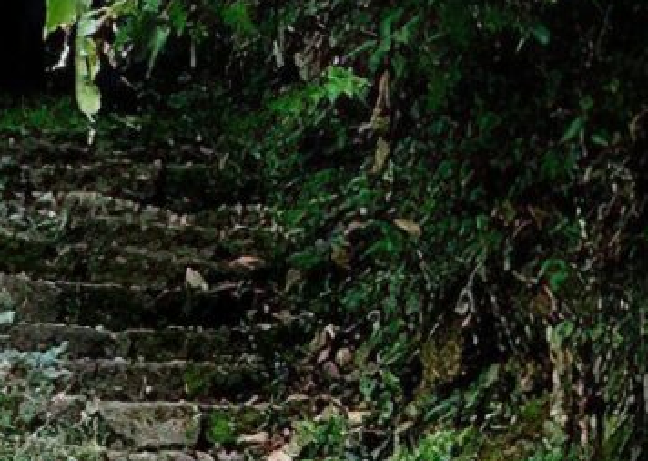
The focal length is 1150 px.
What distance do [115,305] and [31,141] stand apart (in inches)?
58.6

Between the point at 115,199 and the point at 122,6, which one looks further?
the point at 115,199

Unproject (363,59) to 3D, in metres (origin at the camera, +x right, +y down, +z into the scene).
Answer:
(0.16, -0.68, 4.60)

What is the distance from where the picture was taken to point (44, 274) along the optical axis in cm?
531

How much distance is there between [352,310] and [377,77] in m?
1.21

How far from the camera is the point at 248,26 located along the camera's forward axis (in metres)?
2.55

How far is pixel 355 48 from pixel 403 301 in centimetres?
115

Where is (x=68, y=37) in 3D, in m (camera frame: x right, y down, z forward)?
(-0.47, -0.35, 2.12)

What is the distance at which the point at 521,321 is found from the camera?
3.99 m

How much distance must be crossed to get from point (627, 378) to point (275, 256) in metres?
2.73

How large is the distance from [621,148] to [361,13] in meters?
1.14

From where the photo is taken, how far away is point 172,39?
735cm

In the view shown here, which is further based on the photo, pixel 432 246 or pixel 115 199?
pixel 115 199

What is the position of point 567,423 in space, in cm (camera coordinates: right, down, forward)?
(76, 60, 354)

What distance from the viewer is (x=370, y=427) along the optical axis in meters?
4.57

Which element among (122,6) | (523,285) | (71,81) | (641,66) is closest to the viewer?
(122,6)

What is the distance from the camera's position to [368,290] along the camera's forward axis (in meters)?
5.12

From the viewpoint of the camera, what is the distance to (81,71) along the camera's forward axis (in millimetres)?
1791

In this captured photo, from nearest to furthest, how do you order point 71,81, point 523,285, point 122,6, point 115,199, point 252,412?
point 122,6 → point 523,285 → point 252,412 → point 115,199 → point 71,81

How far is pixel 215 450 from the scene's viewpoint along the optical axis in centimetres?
448

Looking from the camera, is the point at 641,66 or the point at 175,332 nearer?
the point at 641,66

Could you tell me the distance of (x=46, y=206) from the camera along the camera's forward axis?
580cm

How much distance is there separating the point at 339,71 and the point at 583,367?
165cm
